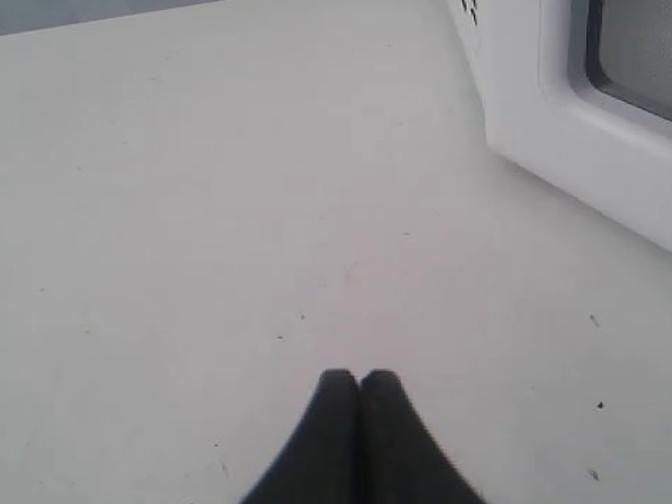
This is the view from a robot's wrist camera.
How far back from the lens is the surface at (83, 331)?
37.2 centimeters.
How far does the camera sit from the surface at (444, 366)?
31.7 centimeters.
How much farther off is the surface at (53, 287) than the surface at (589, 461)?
13.8 centimeters.
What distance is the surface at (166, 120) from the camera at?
54.9 centimeters.
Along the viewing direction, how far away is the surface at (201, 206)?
45.0 centimeters.
